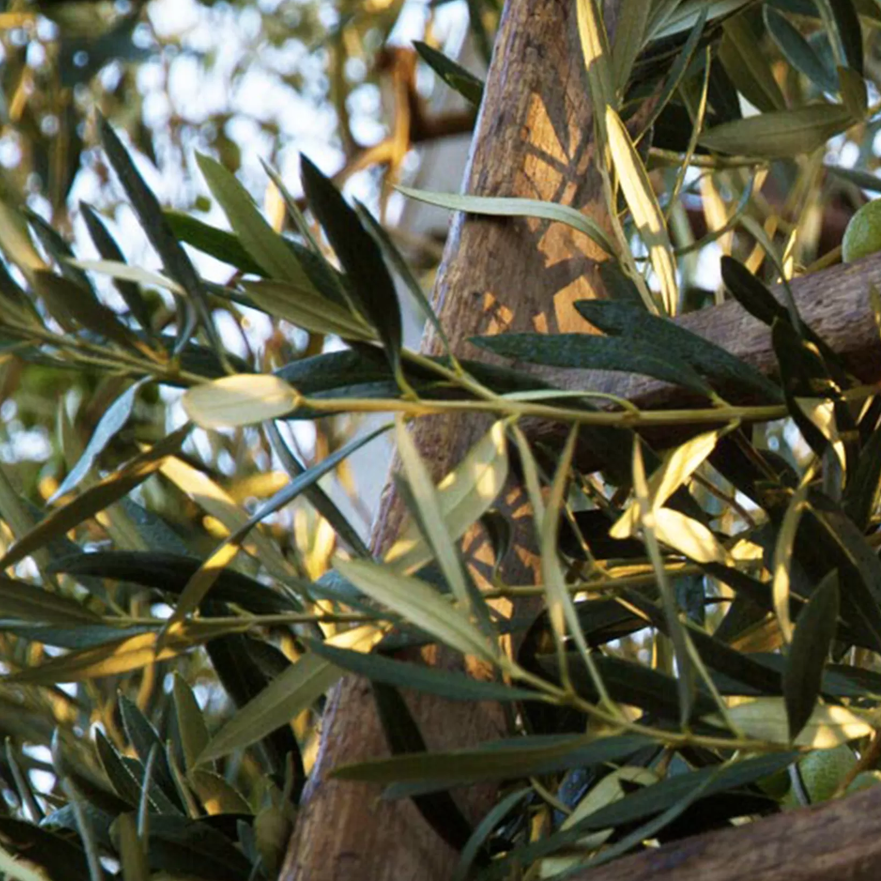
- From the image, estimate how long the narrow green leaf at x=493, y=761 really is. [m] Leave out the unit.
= 0.063
